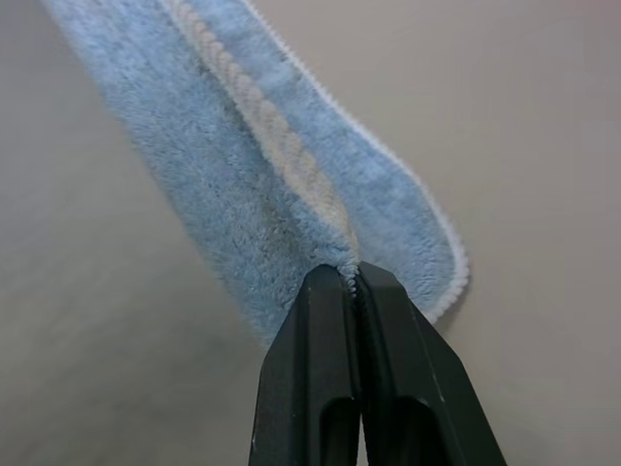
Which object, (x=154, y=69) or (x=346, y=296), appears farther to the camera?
(x=154, y=69)

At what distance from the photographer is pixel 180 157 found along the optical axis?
134 mm

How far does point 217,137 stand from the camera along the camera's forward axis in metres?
0.127

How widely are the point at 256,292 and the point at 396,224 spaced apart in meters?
0.065

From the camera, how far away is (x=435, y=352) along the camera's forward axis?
6.6 cm

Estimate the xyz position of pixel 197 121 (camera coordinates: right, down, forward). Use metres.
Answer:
(-0.038, -0.038, 0.133)

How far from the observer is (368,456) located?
0.070 metres

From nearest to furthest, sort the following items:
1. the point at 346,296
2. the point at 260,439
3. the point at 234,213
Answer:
the point at 260,439 → the point at 346,296 → the point at 234,213

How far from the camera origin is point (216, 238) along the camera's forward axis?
123mm

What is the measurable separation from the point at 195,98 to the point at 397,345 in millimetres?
111

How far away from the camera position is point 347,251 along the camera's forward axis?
8.9 centimetres

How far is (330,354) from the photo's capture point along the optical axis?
0.209 feet

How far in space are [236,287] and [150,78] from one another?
91 mm

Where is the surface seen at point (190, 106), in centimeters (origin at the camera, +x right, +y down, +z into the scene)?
(-4.2, -4.4, 13.6)

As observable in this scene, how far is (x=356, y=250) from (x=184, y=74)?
0.323 feet

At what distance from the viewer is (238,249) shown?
0.116 meters

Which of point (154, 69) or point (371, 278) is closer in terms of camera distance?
point (371, 278)

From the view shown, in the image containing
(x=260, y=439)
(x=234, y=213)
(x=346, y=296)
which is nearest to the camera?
(x=260, y=439)

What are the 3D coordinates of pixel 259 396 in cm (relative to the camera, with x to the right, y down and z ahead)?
(-0.8, 2.7, 6.3)

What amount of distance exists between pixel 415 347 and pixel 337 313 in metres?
0.015

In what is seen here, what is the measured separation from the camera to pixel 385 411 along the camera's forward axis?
0.198 feet

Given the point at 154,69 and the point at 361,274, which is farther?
the point at 154,69
